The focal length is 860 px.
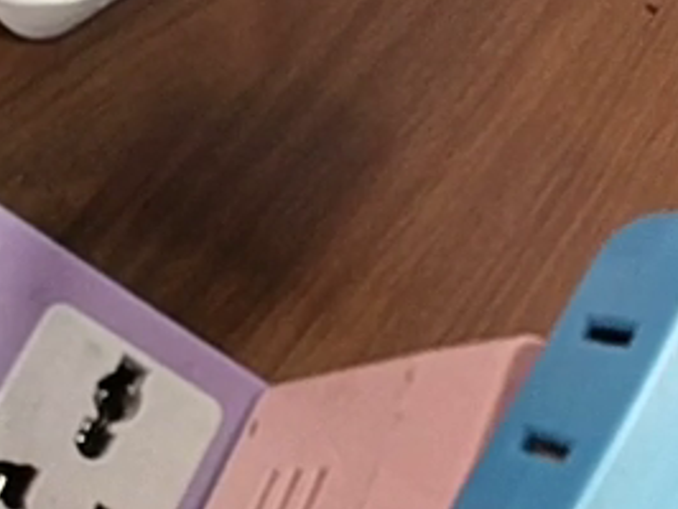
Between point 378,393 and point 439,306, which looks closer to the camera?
point 378,393

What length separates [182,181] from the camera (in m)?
0.18

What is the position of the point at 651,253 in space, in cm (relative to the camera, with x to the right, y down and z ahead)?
(3.1, -0.1, 8.1)

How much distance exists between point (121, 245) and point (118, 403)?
46mm

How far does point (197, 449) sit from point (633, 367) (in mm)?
81

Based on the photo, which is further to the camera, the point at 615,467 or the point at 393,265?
the point at 393,265

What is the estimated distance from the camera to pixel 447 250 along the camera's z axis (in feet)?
0.70

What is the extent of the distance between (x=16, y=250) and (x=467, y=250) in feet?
0.40

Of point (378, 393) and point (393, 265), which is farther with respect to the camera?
point (393, 265)

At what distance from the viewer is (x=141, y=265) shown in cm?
16.8

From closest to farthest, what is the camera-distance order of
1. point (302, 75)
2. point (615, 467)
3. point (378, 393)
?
1. point (615, 467)
2. point (378, 393)
3. point (302, 75)

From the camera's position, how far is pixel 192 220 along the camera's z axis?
0.580 ft

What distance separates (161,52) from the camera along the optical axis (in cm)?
18.2

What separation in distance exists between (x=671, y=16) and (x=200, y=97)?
0.20m

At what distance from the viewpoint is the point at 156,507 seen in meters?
0.13

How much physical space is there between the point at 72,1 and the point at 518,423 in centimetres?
12.2

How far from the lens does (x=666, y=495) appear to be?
0.237 feet

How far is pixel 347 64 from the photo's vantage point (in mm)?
209

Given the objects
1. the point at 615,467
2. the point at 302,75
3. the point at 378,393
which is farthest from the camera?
the point at 302,75

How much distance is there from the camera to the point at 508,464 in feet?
0.26

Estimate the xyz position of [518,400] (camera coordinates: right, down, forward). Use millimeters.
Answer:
(18, 14, 83)

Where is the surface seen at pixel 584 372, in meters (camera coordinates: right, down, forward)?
(0.023, 0.011, 0.078)

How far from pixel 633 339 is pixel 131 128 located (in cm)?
12.5
